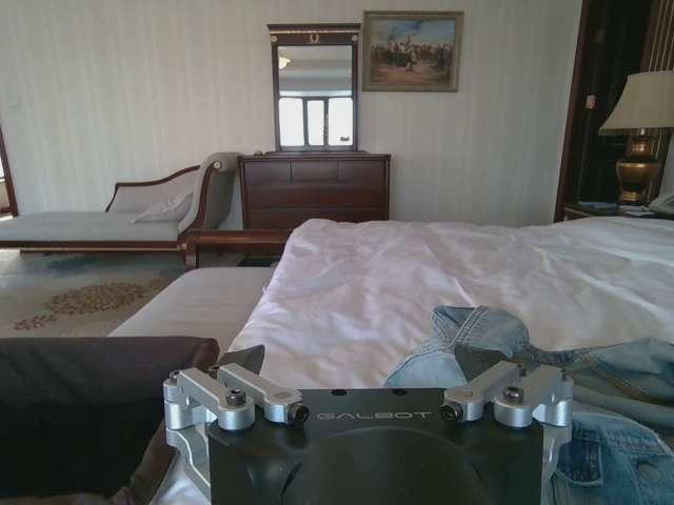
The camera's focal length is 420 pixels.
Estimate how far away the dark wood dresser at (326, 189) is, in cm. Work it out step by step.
Physical size ≈ 113.6 cm
Edges: (242, 191), (389, 188)
Size in the image = √((389 - 242)² + (191 - 188)²) = 147 px
Depth = focal length · physical size / size in the image = 420 · 113.6 / 147 = 324.6 cm
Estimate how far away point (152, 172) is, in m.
3.61
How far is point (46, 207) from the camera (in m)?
3.67
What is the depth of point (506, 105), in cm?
352.8
